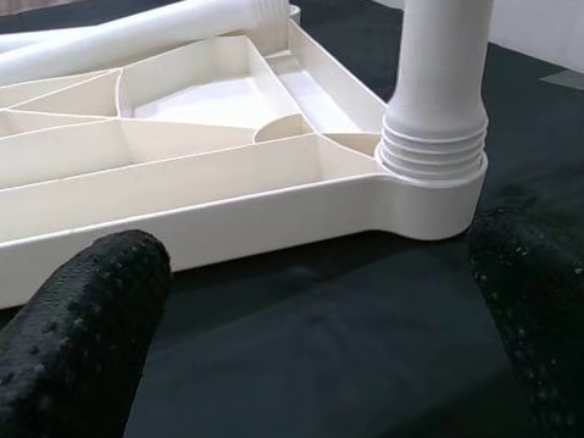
The estimated depth of the surface at 132,96 from the camera is 39.3 centimeters.
Looking at the surface at 54,375 and the surface at 154,18, what sits nearer the lens is the surface at 54,375.
Of the surface at 370,276 and the surface at 300,84, the one sitting further away is the surface at 300,84.
By my estimate, the surface at 311,134 is 26.8 centimeters from the camera.
The depth at the surface at 140,190 is 24.7 centimeters.
Between the surface at 154,18 and the surface at 54,375, the distance is 41.3 centimeters.
